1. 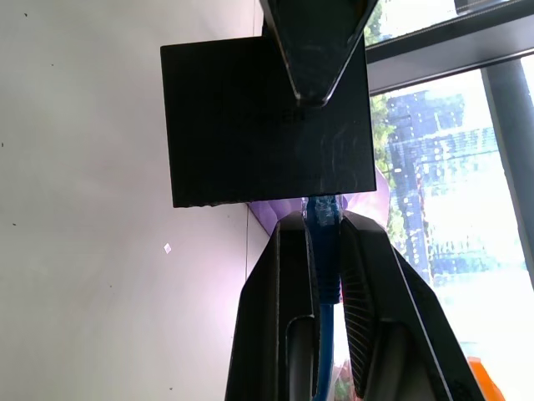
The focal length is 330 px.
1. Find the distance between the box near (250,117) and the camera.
Approx. 3.1 inches.
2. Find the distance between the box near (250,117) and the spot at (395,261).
Approx. 1.8 inches.
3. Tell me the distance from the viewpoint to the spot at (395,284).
Approx. 2.5 inches.
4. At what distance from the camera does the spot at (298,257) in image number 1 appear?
Approx. 3.0 inches.
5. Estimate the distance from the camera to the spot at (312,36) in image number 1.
Approx. 2.4 inches.
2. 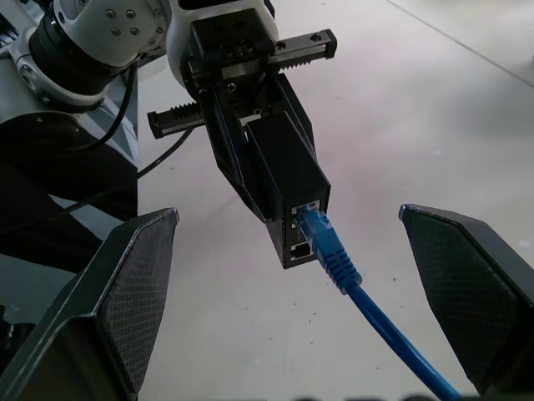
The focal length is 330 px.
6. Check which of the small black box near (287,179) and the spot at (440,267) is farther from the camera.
The small black box near (287,179).
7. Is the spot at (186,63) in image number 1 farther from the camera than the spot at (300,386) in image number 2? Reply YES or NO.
NO.
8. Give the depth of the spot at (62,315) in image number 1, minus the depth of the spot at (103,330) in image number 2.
3.6 inches.
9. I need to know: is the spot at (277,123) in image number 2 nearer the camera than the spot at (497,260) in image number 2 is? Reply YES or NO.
NO.
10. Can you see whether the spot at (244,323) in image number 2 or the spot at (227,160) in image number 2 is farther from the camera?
The spot at (244,323) in image number 2.
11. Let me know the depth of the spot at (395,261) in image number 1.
Approx. 2.8 inches.
